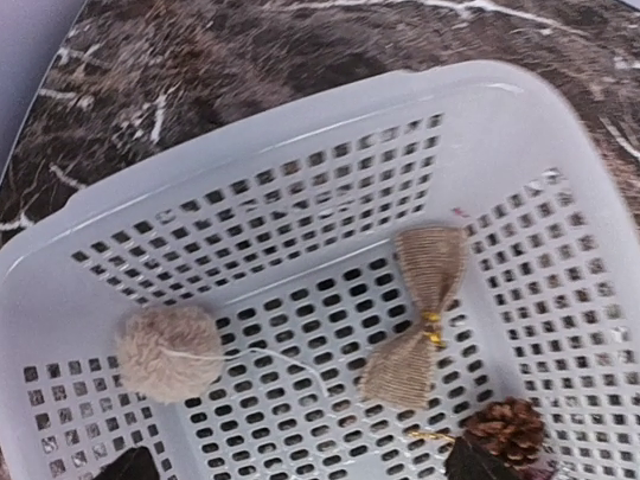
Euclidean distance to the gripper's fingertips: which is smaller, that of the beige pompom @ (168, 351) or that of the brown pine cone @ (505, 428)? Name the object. beige pompom
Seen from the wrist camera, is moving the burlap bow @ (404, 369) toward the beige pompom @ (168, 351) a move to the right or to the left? left
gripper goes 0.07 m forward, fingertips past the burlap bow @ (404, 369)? no
